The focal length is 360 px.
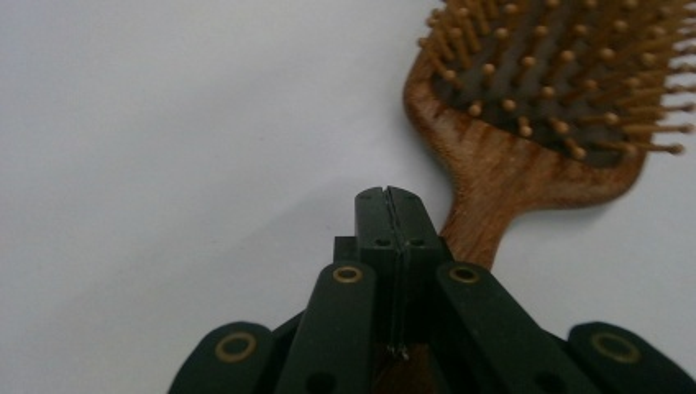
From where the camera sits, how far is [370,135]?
133mm

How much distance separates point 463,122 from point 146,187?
108 mm

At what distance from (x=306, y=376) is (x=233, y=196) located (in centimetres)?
8.7

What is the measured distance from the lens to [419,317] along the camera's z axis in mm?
79

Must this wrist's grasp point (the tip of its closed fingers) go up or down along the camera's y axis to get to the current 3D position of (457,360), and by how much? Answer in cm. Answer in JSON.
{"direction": "down", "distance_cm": 2.3}

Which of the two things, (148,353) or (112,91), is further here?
(112,91)

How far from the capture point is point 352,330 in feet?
0.186

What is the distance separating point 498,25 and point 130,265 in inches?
5.30

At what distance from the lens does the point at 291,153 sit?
0.427 ft

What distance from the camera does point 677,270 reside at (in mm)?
115

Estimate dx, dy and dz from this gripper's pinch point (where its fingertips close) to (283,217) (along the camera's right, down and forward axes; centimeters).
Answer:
(-3.2, -0.1, 0.8)

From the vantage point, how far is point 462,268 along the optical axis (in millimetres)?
72

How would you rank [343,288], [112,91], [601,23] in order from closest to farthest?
[343,288] → [601,23] → [112,91]

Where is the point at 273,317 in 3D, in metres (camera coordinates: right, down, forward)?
(-0.023, 0.037, 0.110)

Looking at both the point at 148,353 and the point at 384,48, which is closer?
the point at 148,353

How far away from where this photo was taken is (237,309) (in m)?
0.111

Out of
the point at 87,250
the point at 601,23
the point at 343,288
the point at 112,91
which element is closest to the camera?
the point at 343,288

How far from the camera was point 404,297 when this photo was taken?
0.077 m

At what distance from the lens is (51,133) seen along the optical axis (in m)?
0.133

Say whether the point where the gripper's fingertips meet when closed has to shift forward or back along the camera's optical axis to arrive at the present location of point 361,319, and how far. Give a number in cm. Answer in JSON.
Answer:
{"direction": "back", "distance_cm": 5.4}

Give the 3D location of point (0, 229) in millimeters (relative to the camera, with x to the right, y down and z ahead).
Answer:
(-117, 11, 120)

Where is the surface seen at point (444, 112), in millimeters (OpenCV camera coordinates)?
(28, -25, 104)

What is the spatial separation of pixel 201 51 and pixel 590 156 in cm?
14.5

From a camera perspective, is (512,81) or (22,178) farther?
(22,178)

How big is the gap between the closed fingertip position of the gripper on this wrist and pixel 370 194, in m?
0.018

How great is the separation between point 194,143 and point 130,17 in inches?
2.87
